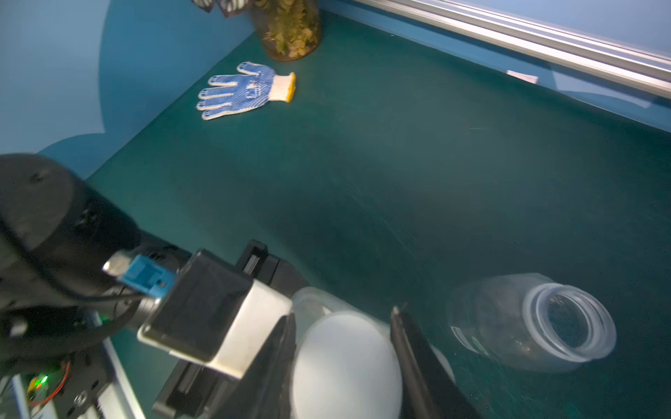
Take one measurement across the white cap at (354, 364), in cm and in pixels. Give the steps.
Real span ≈ 3.4 cm
Edges: (293, 364), (398, 364)
Apparent span = 398 − 293 = 105 px
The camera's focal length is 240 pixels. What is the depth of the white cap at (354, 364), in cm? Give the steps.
Distance from the camera = focal length × real span ÷ apparent span = 240 × 3.4 ÷ 105 = 7.8 cm
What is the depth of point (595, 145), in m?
0.353
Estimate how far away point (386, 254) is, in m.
0.334
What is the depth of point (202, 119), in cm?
50.9
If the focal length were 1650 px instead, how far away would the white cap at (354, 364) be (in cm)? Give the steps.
Distance from the camera = focal length × real span ÷ apparent span = 1650 × 3.4 ÷ 105 = 53.4 cm
